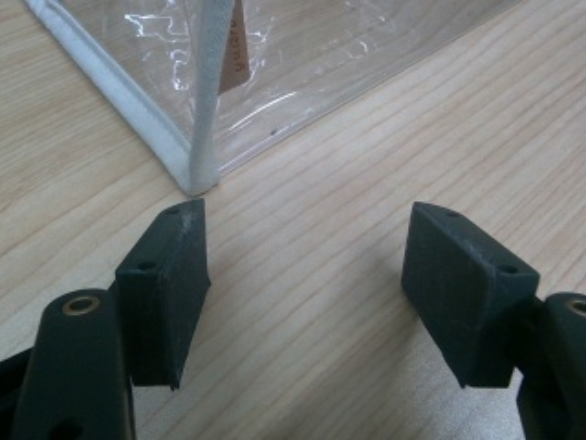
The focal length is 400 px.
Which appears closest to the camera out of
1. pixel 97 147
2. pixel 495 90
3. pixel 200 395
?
pixel 200 395

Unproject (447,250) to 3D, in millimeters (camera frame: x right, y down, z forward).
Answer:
(29, 6, 77)

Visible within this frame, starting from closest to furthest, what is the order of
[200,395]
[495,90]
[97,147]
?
[200,395]
[97,147]
[495,90]

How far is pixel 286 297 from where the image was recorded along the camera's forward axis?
106mm

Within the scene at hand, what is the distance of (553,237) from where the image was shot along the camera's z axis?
4.70 inches

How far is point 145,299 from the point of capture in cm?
6.5

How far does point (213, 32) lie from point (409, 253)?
6.3cm

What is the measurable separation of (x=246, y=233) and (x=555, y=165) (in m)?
0.102

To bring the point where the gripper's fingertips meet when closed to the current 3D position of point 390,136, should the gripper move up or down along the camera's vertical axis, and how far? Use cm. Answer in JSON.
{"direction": "up", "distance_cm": 3.5}

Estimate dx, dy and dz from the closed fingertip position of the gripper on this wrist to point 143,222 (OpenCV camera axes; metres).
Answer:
(-0.047, -0.007, 0.001)

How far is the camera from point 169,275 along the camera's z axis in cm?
6.7

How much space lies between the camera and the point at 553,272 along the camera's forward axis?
11.4 cm

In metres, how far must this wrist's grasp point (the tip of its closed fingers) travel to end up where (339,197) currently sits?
0.020

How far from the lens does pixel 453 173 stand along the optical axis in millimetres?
129

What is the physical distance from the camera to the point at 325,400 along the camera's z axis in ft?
0.311

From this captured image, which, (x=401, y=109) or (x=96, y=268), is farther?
(x=401, y=109)

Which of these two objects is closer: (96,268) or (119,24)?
(96,268)

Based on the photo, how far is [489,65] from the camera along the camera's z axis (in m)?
0.155

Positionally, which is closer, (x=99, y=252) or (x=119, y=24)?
(x=99, y=252)

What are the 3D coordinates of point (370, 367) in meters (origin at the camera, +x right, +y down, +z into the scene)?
(0.019, 0.036, 0.099)

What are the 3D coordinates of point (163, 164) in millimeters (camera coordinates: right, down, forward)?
(-41, -18, 125)

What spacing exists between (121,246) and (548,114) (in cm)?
14.9

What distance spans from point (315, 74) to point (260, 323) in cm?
9.4

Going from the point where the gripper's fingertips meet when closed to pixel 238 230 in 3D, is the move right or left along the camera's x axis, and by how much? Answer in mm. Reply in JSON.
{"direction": "left", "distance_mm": 19}

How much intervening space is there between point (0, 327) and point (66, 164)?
0.171ft

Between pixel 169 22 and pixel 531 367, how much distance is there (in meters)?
0.166

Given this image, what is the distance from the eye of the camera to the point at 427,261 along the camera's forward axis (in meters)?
0.084
